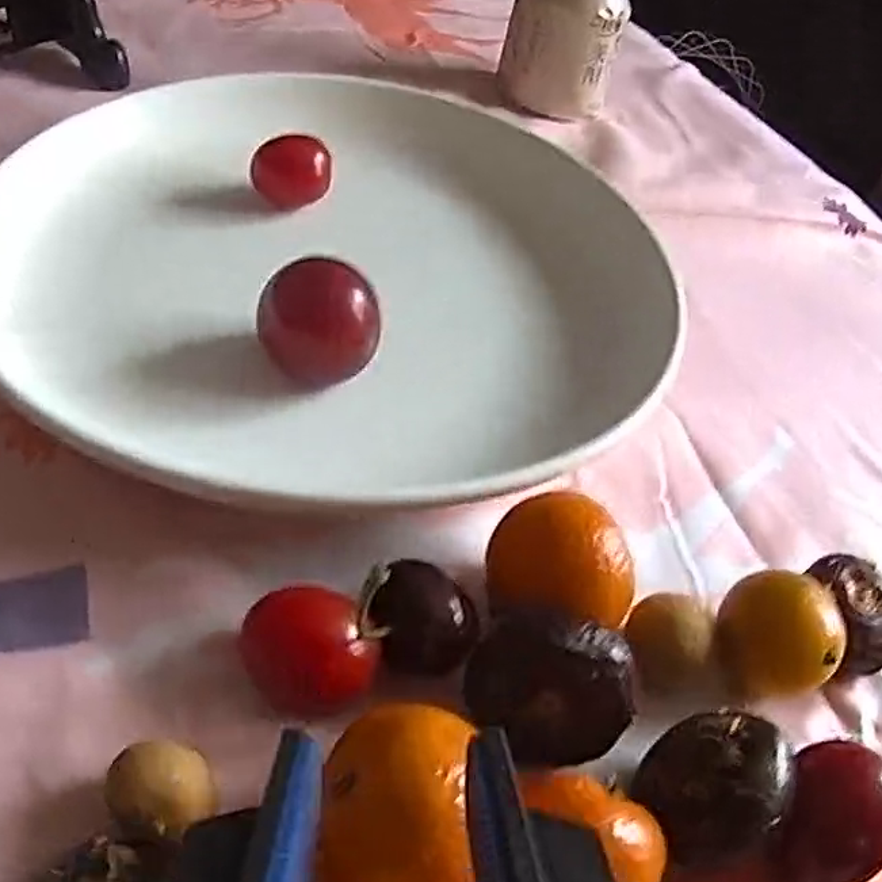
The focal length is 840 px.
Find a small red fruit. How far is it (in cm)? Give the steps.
Position in the image: (309, 661)
Edge pixels: (277, 589), (337, 710)
Span in pixels = sqrt((337 - 277)**2 + (710 - 589)**2) = 135 px
Real span ~ 3.1 cm
Distance = focal length * real span / span in pixels = 840 * 3.1 / 135 = 19.3 cm
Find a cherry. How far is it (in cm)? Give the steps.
Position in the image: (317, 319)
Edge pixels: (291, 263), (348, 377)
Span in pixels = sqrt((348 - 291)**2 + (377 - 263)**2) = 127 px
Real span ~ 3.8 cm
Distance = focal length * real span / span in pixels = 840 * 3.8 / 127 = 25.1 cm
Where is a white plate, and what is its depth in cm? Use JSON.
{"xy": [114, 258], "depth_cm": 28.3}
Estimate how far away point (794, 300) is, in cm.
34.7
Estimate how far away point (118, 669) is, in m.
0.198
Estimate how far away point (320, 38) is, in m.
0.462
